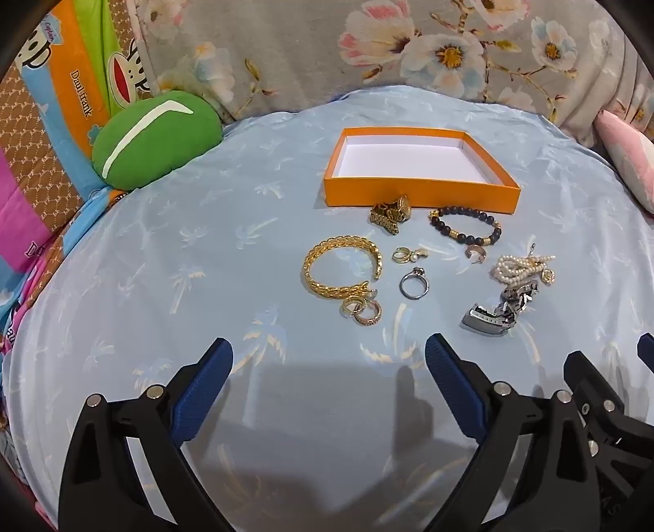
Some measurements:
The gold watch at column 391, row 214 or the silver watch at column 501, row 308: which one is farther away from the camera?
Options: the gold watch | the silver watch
the gold watch
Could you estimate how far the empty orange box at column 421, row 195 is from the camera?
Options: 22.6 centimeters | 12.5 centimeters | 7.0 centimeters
22.6 centimeters
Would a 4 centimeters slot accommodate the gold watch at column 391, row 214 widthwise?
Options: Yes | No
Yes
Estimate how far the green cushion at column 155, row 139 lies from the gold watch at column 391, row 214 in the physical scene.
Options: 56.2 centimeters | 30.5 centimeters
56.2 centimeters
